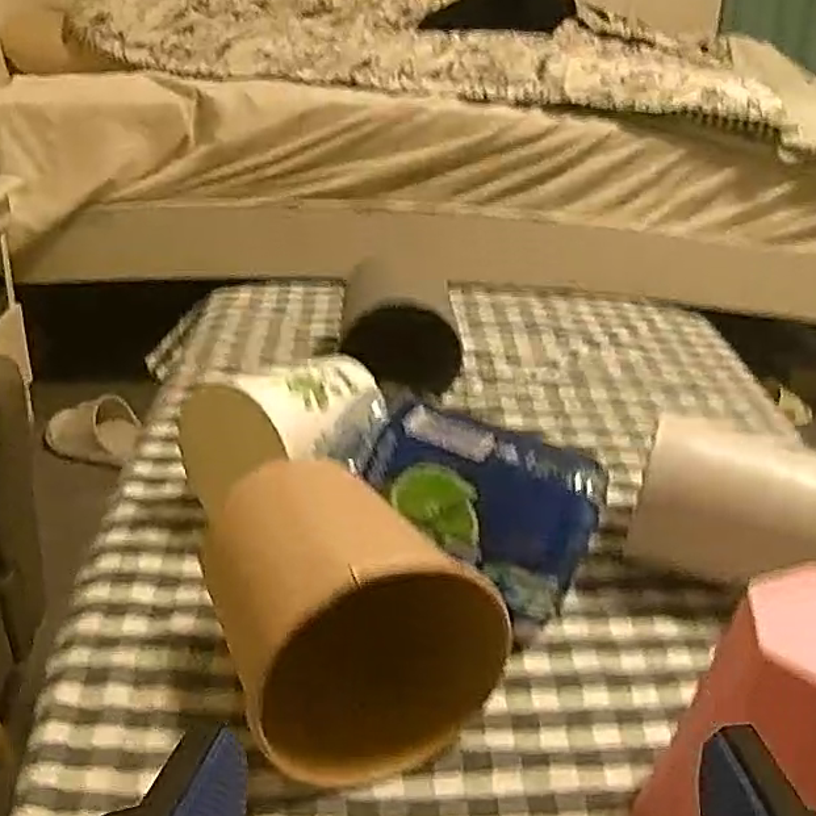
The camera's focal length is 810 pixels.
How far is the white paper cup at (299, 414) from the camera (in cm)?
36.8
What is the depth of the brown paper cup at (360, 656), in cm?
27.5
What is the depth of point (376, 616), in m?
0.29
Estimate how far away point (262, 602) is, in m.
0.23
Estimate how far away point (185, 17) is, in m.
1.29
